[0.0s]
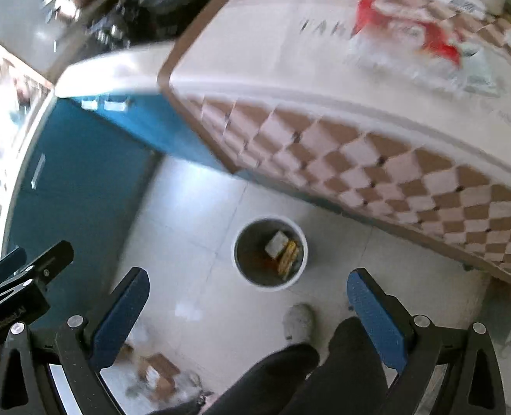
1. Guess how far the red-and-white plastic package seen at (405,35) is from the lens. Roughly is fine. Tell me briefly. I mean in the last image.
Roughly 0.20m from the viewpoint.
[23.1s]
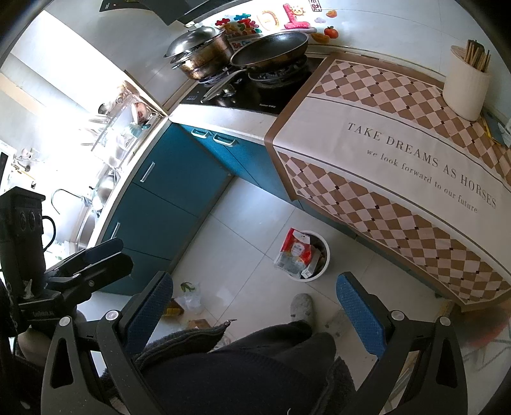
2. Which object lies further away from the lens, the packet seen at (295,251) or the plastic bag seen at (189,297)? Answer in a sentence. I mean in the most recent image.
The plastic bag is further away.
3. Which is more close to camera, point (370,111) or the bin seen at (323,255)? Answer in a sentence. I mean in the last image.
It looks like point (370,111) is nearer.
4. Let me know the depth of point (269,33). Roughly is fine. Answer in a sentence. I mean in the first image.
It's 0.26m away.
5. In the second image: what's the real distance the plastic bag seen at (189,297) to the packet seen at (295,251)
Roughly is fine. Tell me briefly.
Looks like 0.92m.
